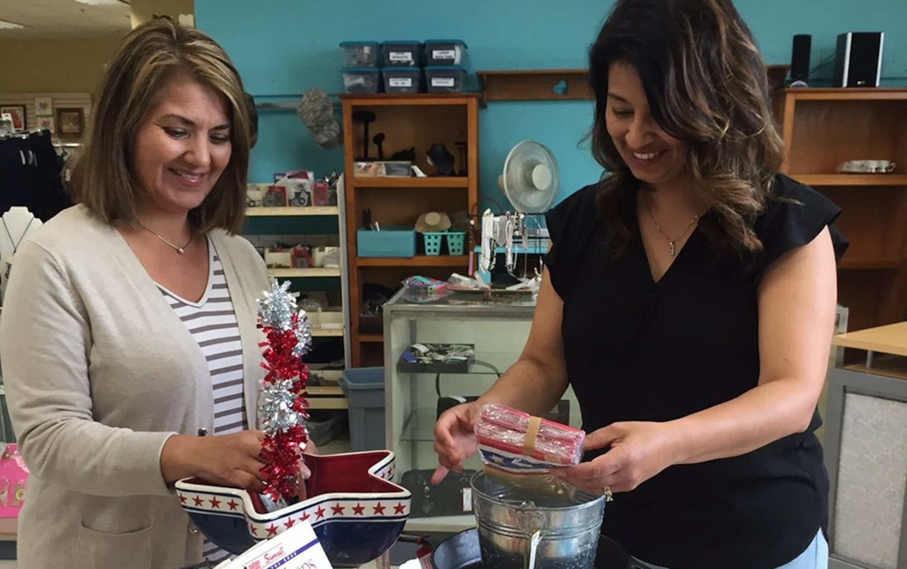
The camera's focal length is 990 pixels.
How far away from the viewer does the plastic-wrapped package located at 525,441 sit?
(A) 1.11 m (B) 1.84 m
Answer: (A) 1.11 m
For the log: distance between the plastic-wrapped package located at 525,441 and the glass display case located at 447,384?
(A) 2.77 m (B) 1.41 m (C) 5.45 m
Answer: (B) 1.41 m
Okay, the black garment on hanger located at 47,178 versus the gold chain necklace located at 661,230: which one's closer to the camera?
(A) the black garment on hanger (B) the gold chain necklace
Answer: (B) the gold chain necklace
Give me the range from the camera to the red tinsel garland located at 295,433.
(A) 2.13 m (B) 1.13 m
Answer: (B) 1.13 m
